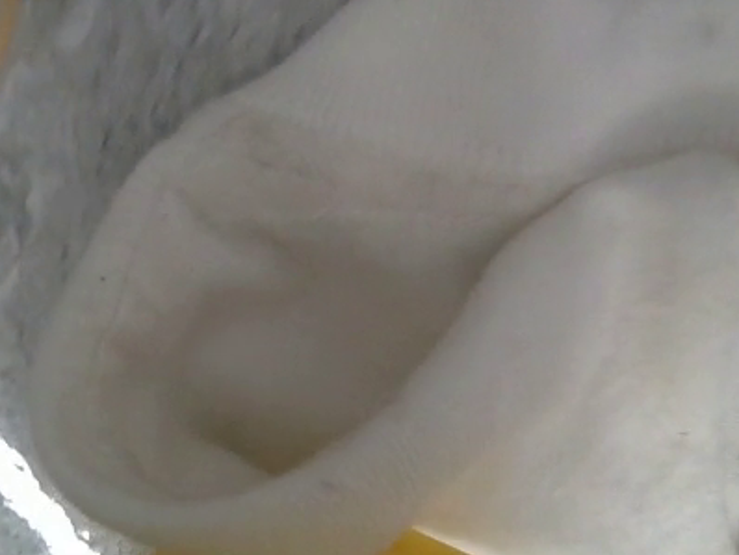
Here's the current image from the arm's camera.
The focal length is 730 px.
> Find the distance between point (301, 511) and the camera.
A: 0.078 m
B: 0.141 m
A: 0.078 m
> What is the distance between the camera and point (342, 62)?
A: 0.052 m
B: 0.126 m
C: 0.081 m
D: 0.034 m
C: 0.081 m
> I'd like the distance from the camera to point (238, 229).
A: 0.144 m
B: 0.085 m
B: 0.085 m
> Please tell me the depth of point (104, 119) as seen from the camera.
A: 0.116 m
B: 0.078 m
B: 0.078 m
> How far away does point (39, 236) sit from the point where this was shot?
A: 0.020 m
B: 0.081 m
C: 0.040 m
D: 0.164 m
B: 0.081 m
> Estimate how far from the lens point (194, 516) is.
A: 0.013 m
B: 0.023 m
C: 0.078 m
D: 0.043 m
C: 0.078 m
